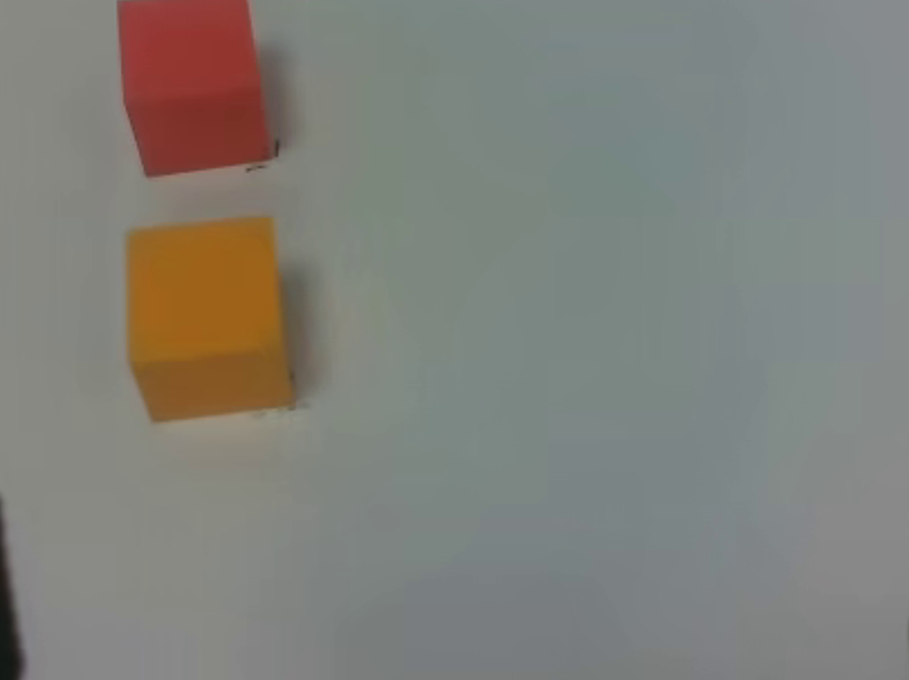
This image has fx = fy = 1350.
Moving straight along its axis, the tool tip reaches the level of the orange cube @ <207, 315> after 8.5 in.
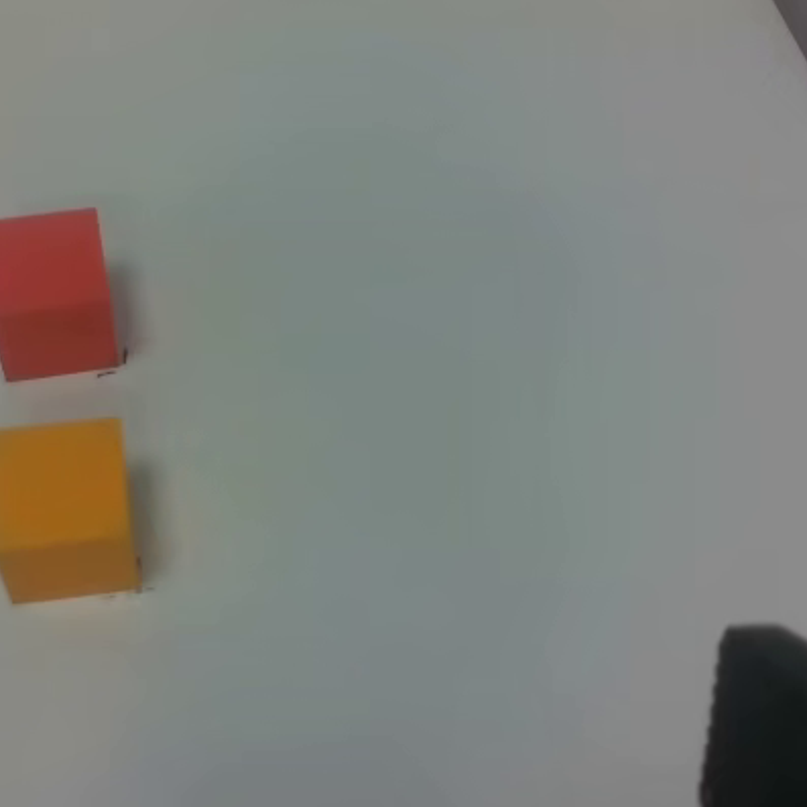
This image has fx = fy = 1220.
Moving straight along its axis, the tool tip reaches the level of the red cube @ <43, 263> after 11.4 in.
